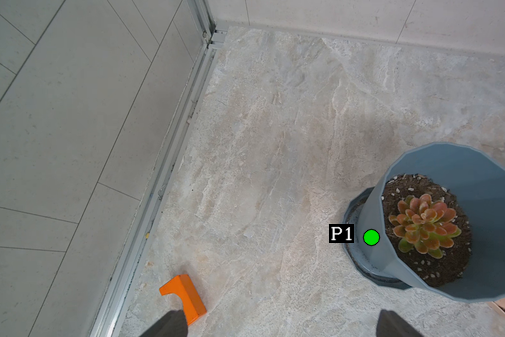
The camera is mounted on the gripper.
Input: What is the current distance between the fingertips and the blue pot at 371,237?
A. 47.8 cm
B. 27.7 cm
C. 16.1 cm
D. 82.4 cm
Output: C
